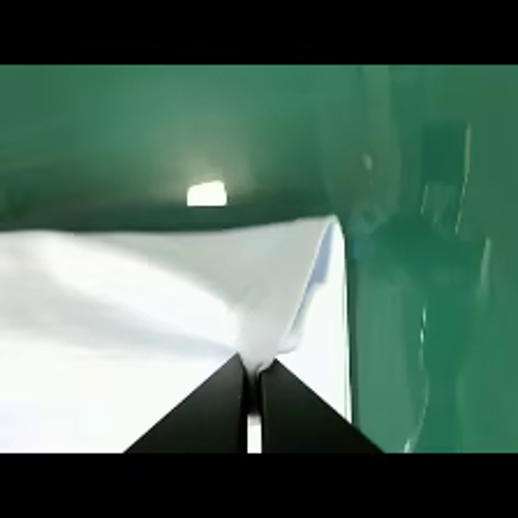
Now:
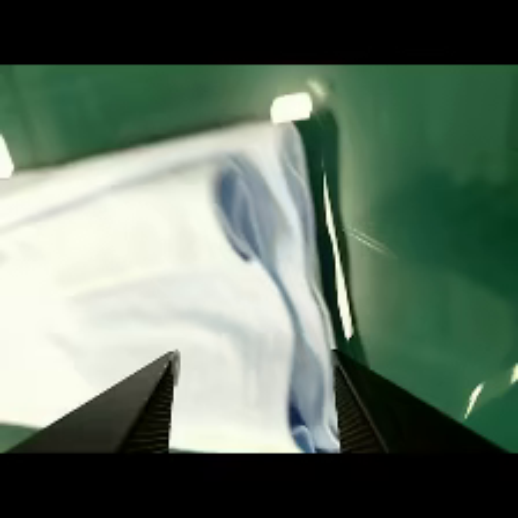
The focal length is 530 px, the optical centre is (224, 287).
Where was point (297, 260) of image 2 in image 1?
[337, 304]
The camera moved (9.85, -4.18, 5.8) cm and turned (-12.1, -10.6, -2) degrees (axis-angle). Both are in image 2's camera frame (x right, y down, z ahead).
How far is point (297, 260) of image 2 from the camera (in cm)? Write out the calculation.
Same point in image 1: (337, 304)
Lens distortion: small
Corrected for the turn = (337, 304) rotated by (12.1, 10.6, 2) degrees = (449, 194)
Shift in x = 449 - 297 = 152 px
Pixels from centre = 449 - 224 = 225 px
Depth = (focal length * move right - pixels from centre * move ahead) / shift = (530 * 9.85 - 225 * 5.8) / 152 = (5220.5 - 1305) / 152 = 3915.5 / 152 = 25.8 cm
